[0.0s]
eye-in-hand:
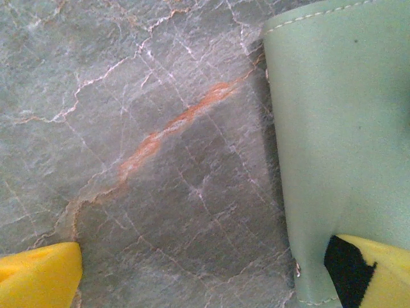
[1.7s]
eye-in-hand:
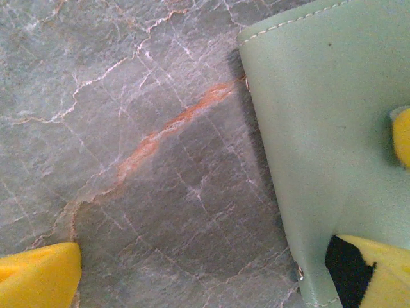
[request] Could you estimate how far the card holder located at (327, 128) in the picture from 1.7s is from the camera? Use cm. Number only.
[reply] 8.0
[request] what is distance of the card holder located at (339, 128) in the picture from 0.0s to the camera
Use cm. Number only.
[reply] 7.9
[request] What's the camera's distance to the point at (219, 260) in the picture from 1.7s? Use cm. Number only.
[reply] 10.0
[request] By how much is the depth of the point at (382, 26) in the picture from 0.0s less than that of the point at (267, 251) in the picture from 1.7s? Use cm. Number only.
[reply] 2.7
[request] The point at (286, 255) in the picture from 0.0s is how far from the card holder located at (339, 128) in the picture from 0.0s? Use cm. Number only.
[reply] 5.4
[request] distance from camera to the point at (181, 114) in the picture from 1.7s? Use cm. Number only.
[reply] 9.3
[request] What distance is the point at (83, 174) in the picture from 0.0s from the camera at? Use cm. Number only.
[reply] 9.3
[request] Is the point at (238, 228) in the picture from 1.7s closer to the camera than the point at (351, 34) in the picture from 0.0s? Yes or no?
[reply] no
